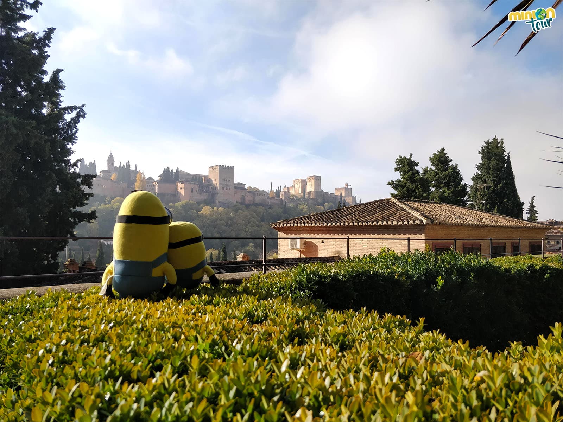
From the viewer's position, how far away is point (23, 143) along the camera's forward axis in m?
19.7

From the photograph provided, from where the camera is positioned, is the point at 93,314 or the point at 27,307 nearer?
the point at 93,314

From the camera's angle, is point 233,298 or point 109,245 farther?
point 109,245

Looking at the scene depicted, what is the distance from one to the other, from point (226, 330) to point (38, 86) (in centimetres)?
2579

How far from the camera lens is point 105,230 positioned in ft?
211

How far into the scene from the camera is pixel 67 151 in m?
21.9

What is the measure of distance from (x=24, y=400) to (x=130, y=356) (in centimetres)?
47

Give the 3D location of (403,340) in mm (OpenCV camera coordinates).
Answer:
(790, 840, 2186)

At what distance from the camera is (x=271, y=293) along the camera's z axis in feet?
13.0

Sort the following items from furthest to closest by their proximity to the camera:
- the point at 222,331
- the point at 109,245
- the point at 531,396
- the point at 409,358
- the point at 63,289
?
the point at 109,245
the point at 63,289
the point at 222,331
the point at 409,358
the point at 531,396

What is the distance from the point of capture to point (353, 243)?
707 inches

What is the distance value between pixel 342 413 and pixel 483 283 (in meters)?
7.51

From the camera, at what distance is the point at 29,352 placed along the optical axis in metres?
2.12

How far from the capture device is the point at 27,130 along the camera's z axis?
19.1 m

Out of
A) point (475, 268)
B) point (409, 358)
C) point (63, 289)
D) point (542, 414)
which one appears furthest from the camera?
point (475, 268)

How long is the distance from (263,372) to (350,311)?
64.7 inches

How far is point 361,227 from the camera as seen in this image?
1752 cm

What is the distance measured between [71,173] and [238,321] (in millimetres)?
23803

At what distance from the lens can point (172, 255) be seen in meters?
3.86

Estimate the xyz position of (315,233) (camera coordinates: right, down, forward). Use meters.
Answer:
(2.00, 1.30, 19.62)

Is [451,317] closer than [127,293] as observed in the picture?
No

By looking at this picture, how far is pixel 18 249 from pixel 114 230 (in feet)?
64.6

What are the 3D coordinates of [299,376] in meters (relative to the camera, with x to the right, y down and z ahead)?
(0.09, 0.77, 1.57)
